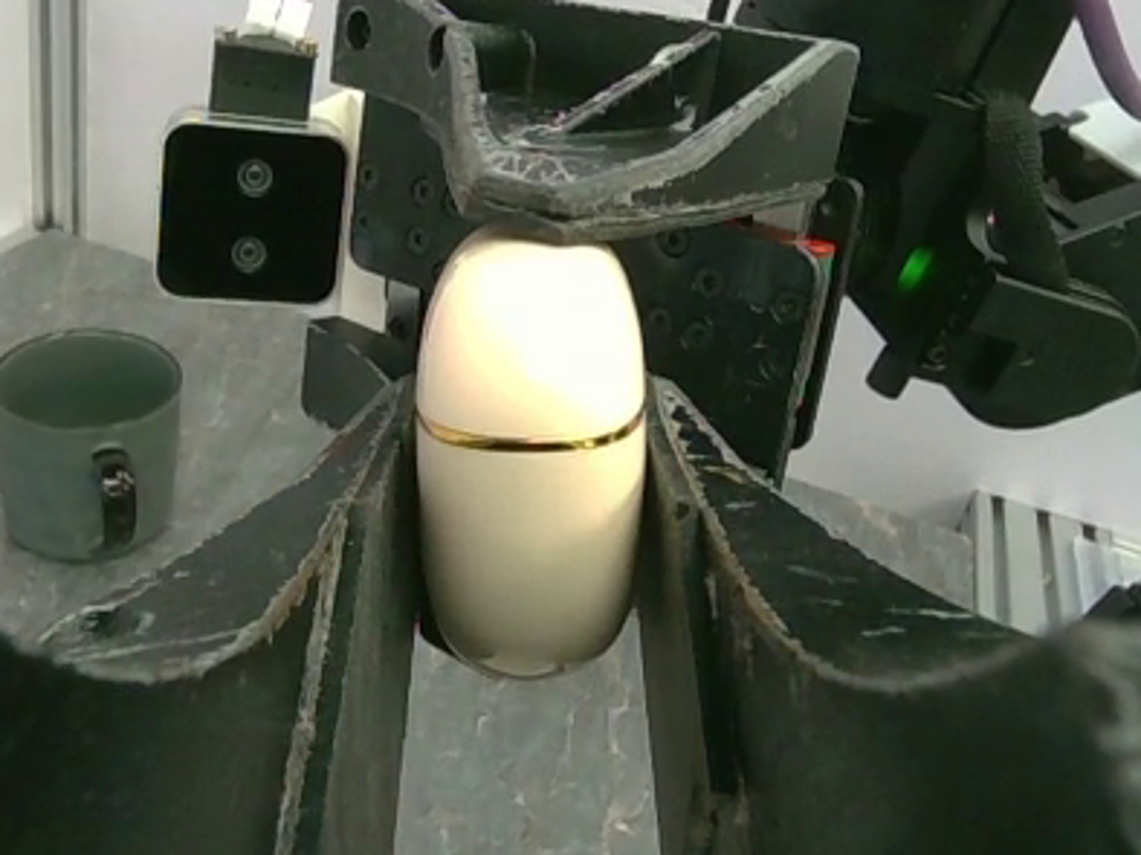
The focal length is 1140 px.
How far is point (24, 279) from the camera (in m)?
0.798
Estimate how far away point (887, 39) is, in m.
0.250
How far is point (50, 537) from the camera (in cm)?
55.2
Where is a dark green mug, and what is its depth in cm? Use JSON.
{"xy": [91, 439], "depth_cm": 52.3}
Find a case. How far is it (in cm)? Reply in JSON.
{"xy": [534, 439], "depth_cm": 11.5}
